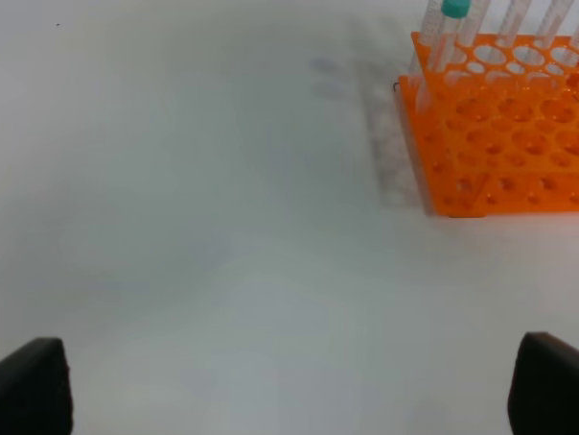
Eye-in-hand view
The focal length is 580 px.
> In 3D, how far are the fingertips from the orange test tube rack, in inches?
13.9 inches.
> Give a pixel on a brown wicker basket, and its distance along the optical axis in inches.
Not in the image.
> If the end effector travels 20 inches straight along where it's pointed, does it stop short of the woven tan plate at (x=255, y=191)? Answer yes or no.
Not in the image.
